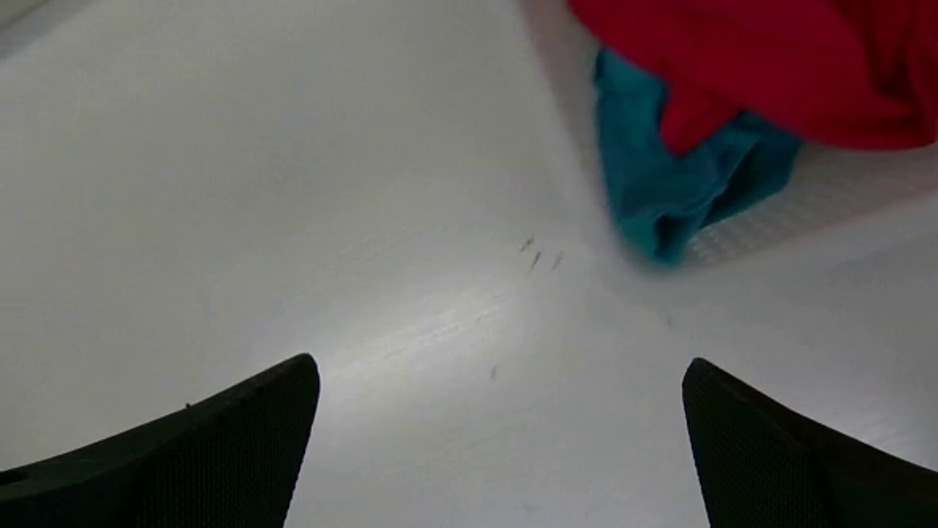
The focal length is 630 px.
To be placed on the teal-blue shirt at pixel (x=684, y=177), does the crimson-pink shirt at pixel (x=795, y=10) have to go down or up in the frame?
down
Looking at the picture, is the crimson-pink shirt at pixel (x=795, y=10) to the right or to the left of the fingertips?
right
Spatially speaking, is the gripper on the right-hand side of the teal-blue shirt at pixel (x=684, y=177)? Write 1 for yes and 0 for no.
0
